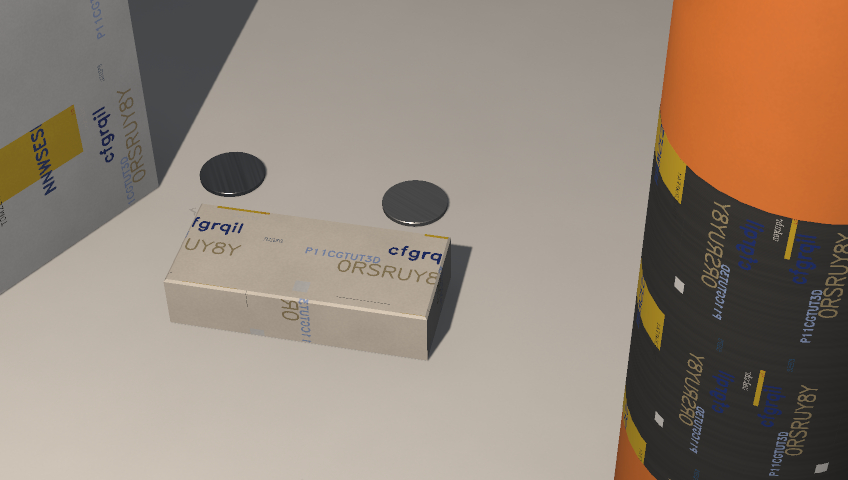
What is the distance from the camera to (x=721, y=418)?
0.388 m

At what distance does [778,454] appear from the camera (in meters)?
0.390

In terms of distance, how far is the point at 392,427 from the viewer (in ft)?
1.602

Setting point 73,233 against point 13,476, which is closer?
point 13,476

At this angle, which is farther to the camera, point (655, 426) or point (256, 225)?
point (256, 225)

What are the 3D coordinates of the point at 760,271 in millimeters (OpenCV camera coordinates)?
(78, 7, 350)

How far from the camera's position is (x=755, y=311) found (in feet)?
1.178

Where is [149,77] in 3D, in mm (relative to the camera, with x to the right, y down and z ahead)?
(-115, -68, 630)

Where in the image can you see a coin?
(415, 203)

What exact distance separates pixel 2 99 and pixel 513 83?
0.721 ft

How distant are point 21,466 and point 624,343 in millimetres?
203

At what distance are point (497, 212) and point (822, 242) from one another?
0.235m

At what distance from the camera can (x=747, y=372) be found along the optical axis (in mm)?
373

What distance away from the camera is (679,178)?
1.167 feet

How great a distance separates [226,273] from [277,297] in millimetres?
21

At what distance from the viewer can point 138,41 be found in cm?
64.9

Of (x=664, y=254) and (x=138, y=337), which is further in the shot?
(x=138, y=337)

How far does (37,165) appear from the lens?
52.0 centimetres
